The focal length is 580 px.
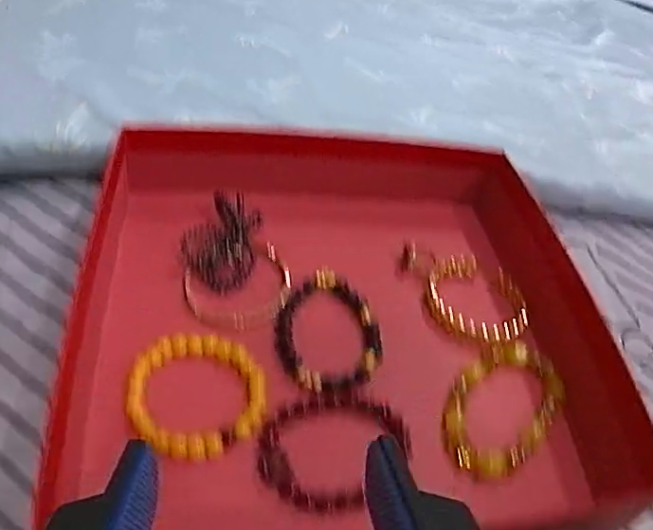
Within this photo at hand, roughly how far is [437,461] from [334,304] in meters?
0.099

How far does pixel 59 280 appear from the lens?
0.283 meters

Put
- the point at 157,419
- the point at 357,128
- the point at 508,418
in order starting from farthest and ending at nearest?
the point at 357,128
the point at 508,418
the point at 157,419

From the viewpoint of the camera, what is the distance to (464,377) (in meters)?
0.274

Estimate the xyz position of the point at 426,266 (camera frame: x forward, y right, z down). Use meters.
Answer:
(0.334, 0.058, 0.001)

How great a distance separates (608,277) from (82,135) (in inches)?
13.72

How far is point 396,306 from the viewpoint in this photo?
308mm

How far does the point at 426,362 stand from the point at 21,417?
0.192 m

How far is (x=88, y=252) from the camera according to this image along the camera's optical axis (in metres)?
0.236

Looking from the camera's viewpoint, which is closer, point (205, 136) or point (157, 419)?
point (157, 419)

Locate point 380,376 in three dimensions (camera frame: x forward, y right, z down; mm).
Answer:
(272, 26, 52)

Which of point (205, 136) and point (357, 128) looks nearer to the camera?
point (205, 136)

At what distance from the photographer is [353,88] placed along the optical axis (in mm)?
418

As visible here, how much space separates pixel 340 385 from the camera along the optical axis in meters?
0.261

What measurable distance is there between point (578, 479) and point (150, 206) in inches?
10.95

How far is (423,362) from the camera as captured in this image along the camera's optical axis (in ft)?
0.928

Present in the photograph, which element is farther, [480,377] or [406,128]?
[406,128]

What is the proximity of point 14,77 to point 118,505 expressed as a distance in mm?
373

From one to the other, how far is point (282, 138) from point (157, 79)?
11.6cm

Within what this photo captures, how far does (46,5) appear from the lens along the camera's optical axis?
472mm

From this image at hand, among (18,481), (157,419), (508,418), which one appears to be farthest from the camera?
(508,418)

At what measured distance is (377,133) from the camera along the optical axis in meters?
0.377

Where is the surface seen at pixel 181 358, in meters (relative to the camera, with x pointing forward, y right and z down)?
(0.260, -0.066, 0.043)
